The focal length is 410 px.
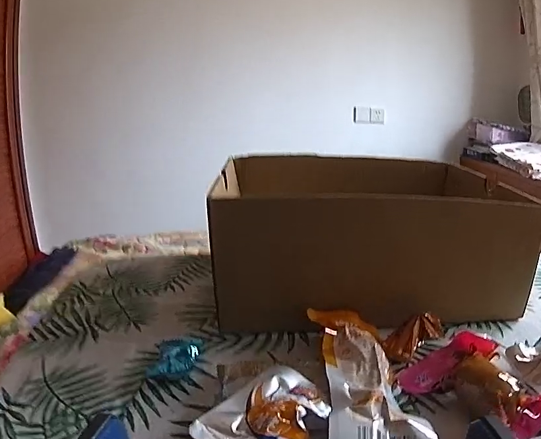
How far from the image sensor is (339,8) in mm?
1948

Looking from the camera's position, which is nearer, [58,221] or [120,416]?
[120,416]

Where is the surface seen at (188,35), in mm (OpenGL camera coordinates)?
(-431, 978, -1941)

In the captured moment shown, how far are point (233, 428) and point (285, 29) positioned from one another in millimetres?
2103

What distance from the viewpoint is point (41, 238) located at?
2168mm

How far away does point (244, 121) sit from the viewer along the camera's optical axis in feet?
6.870

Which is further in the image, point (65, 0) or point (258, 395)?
point (65, 0)

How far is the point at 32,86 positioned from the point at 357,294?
7.512 feet

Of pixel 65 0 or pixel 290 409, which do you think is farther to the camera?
pixel 65 0

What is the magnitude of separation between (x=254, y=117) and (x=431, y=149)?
1.009 metres

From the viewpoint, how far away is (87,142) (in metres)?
2.049

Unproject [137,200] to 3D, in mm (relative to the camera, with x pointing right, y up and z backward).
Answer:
(-730, 127, -2162)

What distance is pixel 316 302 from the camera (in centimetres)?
33.7

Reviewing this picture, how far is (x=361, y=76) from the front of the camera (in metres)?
2.059

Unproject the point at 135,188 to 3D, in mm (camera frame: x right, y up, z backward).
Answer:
(-736, 188, -2146)

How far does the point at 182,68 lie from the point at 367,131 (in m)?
1.032

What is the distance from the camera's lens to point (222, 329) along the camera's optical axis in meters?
0.339

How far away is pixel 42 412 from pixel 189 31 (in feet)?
6.756

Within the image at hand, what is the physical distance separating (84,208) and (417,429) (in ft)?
7.456

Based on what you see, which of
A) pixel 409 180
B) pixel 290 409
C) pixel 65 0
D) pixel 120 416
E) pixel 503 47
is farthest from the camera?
pixel 503 47

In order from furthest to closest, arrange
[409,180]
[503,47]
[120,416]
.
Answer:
1. [503,47]
2. [409,180]
3. [120,416]

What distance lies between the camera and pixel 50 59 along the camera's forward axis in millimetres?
1893

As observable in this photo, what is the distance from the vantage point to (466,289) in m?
0.334
